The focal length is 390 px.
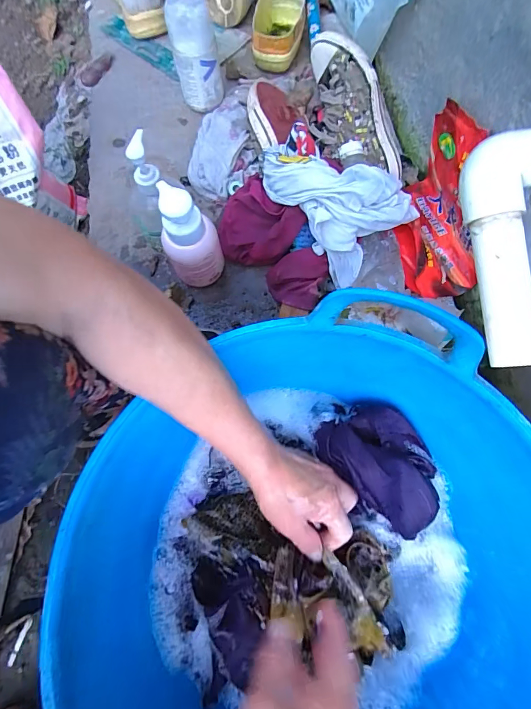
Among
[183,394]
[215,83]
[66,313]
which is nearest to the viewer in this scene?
[66,313]

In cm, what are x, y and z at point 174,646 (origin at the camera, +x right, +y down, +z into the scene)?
(-8.1, 26.0, 37.5)

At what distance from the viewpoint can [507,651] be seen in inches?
13.73

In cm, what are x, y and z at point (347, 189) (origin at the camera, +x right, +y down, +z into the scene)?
(9.5, -19.2, 43.1)

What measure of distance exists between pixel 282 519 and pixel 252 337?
0.154 meters

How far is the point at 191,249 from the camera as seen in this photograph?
449mm

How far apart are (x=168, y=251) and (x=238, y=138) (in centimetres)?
23.1

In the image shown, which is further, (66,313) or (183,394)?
(183,394)

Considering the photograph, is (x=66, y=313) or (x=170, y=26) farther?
(x=170, y=26)

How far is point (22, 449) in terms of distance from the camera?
184mm

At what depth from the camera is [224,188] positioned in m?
0.553

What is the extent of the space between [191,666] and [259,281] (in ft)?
1.383

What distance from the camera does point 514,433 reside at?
317 millimetres

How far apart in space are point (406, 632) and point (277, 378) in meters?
0.275

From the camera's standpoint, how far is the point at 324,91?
0.542 metres

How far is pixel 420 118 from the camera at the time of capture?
1.870 ft

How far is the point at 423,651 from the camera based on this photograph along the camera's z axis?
39.2cm

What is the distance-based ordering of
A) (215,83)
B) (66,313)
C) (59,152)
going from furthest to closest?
(59,152) → (215,83) → (66,313)

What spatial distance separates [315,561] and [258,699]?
129 millimetres

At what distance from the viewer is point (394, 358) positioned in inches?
13.83

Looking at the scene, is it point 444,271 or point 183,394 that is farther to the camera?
point 444,271

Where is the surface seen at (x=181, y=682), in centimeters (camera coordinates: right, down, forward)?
(-7.3, 28.6, 37.1)

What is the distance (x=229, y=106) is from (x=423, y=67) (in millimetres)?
301
